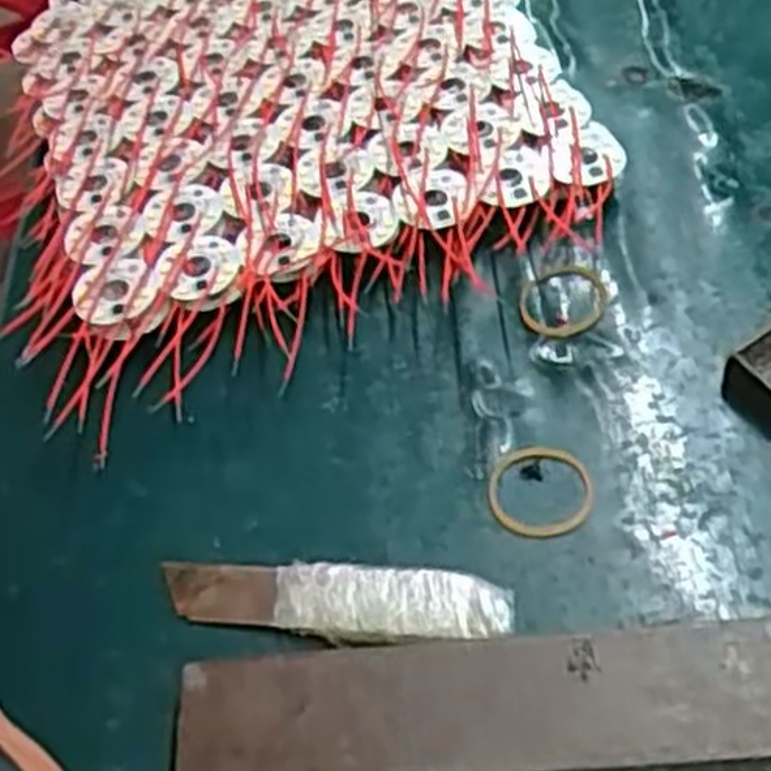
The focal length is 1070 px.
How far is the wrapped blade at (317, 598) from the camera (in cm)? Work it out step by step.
Edges: (172, 602), (514, 602)
Actual size: about 10.0 cm
Apparent size = 514 - 172 = 342 px
Distance = focal length * actual size / apparent size = 1070 * 10.0 / 342 = 31.3 cm
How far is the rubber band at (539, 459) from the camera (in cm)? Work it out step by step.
Edges: (487, 492), (594, 492)
Actual size: about 3.4 cm
Apparent size = 594 - 487 = 107 px
Distance = focal length * actual size / apparent size = 1070 * 3.4 / 107 = 34.0 cm
